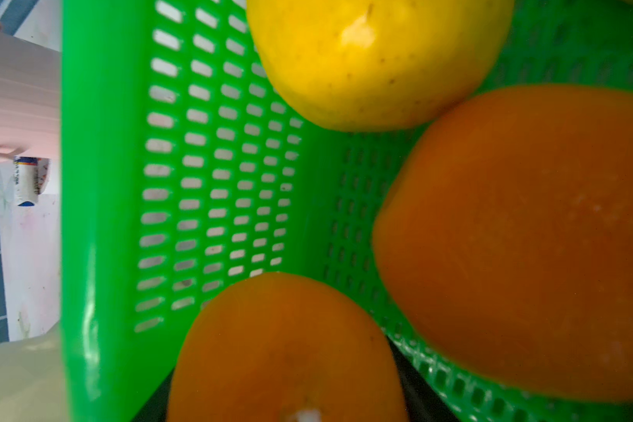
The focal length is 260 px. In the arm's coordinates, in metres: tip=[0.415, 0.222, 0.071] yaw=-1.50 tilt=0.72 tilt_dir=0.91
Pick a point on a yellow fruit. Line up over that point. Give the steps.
Yellow fruit: pixel (373, 38)
Spot straight below the gripper: (338, 302)
Gap right in the image ~ 0.035 m
Gap up in the image ~ 0.087 m
Image right, in the arm's axes = (cos(yaw), sin(yaw)) = (cos(-1.50), sin(-1.50)) = (0.071, -0.997)
Image up, in the arm's axes = (-sin(yaw), cos(yaw)) = (0.997, 0.071)
Move = gap right * image right + gap up * image up = 0.035 * (0.071, -0.997) + 0.087 * (0.997, 0.071) = (0.089, -0.029) m
New position = tip + move = (0.415, 0.222) + (0.089, -0.029) = (0.504, 0.193) m
Length of the move = sqrt(0.089**2 + (-0.029)**2) = 0.094 m
Lined up before the move (within 0.02 m)? 0.094 >= 0.02, so no
